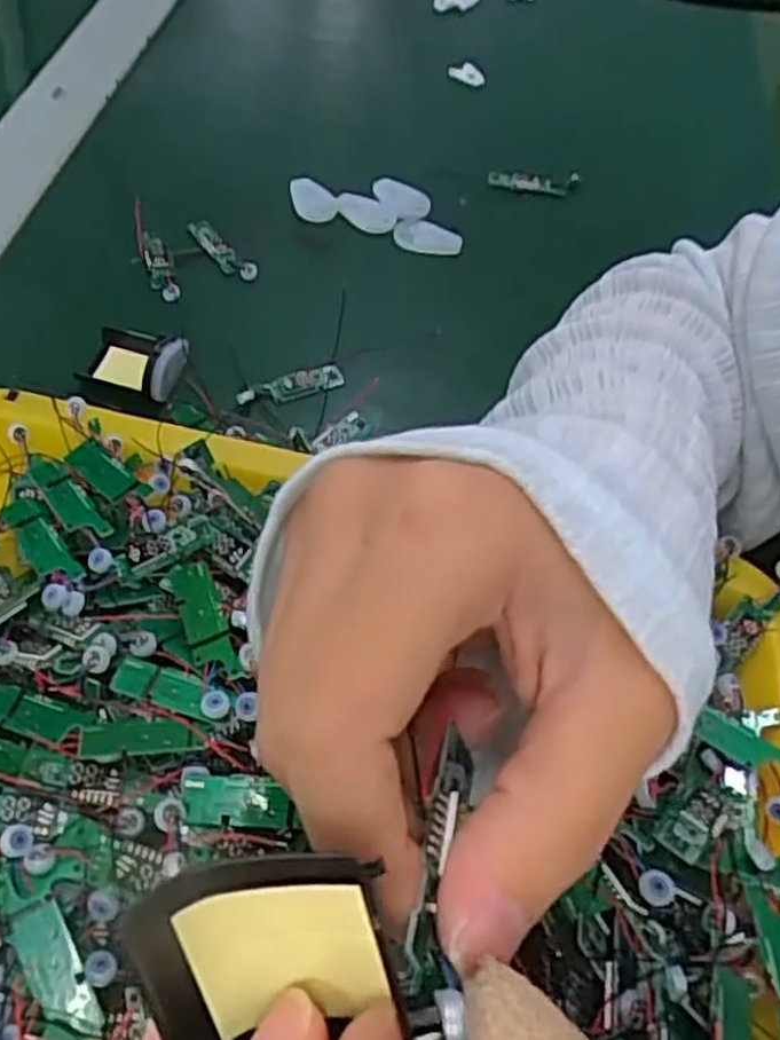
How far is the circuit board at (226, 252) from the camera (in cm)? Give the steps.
Opposite edges: (188, 224), (254, 281)
True size ≈ 4.5 cm
Size in pixels = √((254 - 188)² + (281 - 224)²) = 87 px
Focal length ≈ 850 px
Distance = focal length × true size / size in pixels = 850 × 4.5 / 87 = 44.0 cm
